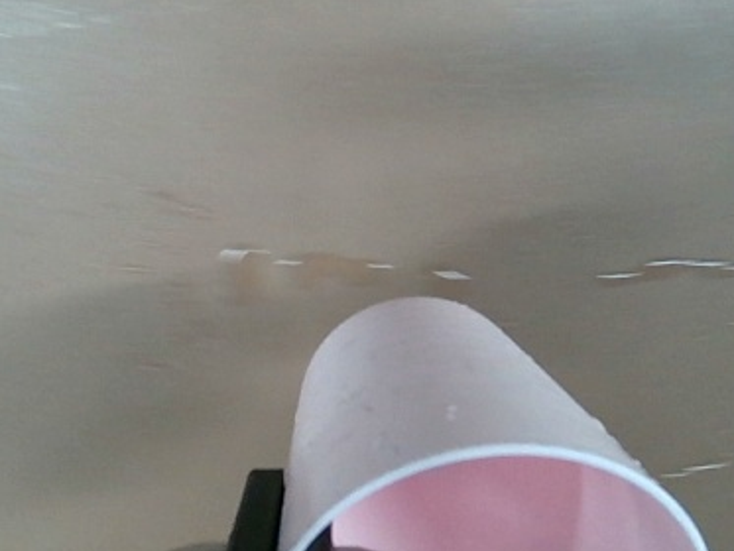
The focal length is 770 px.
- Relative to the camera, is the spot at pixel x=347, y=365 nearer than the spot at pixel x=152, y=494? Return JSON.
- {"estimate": true}
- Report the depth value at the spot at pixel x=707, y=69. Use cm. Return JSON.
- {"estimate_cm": 30.5}
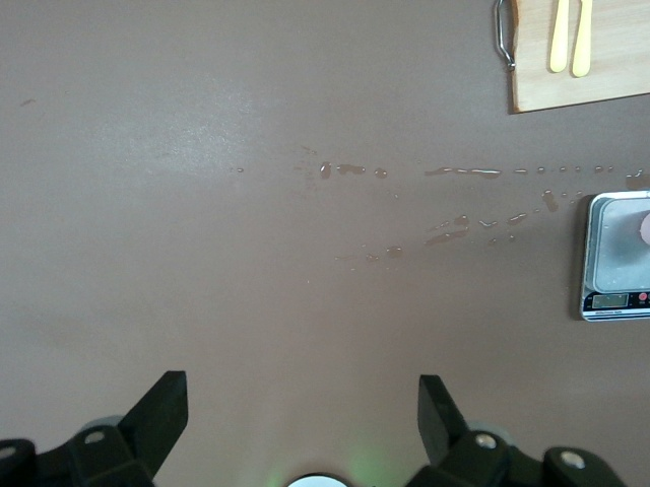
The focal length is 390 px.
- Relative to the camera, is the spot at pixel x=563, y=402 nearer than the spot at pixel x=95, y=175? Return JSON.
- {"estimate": false}
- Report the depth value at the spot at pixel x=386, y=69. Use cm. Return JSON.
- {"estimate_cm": 55.2}
